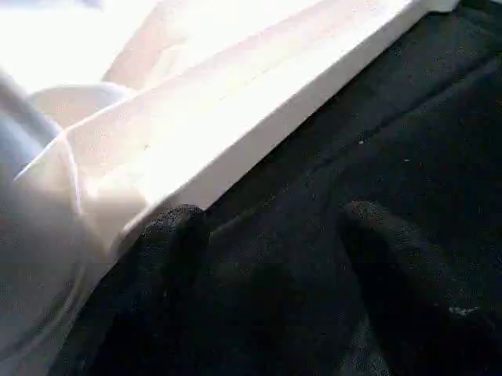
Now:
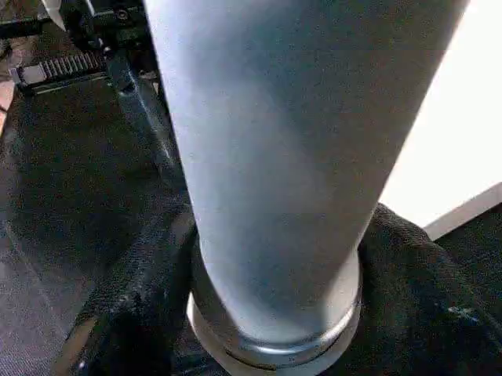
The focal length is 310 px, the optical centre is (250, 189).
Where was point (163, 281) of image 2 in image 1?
on the gripper
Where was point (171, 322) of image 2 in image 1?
on the gripper
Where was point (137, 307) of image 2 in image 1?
on the gripper
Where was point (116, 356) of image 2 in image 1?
on the gripper
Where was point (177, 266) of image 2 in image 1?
on the gripper
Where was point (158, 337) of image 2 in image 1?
on the gripper
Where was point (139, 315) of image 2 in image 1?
on the gripper
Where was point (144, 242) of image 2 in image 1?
on the gripper
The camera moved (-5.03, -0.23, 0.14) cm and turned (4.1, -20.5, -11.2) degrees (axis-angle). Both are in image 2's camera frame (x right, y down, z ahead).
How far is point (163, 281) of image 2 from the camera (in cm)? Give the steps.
Same point in image 1: it moves with the camera, so can't triangulate
Estimated depth ≈ 7.3 cm
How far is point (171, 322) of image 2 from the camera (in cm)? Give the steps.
Same point in image 1: it moves with the camera, so can't triangulate
Estimated depth ≈ 7.7 cm
